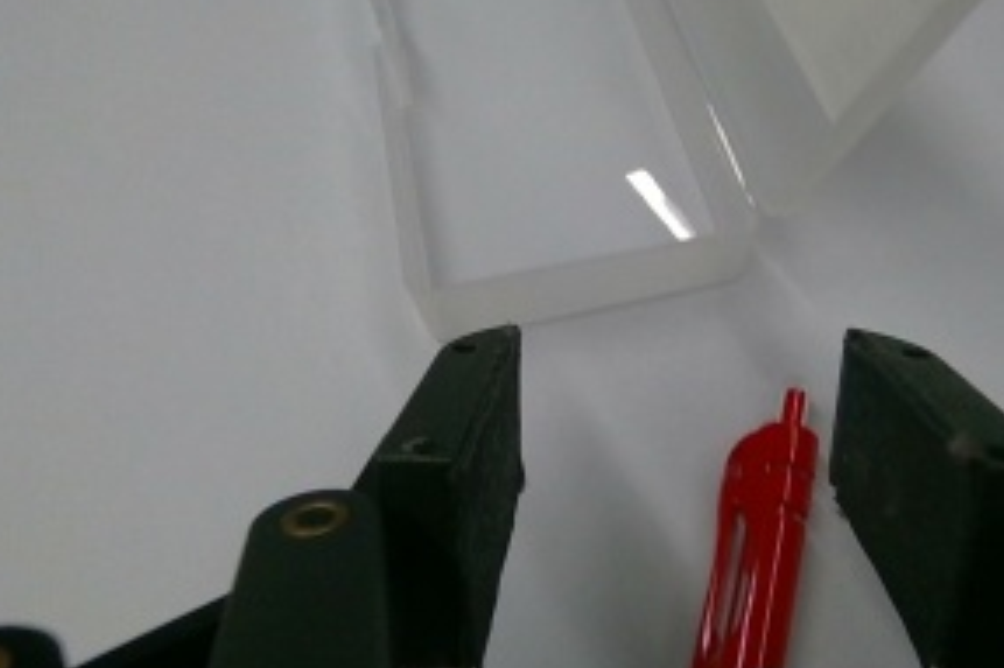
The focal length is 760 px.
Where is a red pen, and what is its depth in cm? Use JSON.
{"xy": [771, 459], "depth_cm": 13.7}
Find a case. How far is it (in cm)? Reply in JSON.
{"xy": [648, 57], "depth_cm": 20.4}
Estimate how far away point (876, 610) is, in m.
0.133
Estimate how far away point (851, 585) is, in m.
0.135
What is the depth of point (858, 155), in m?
0.187
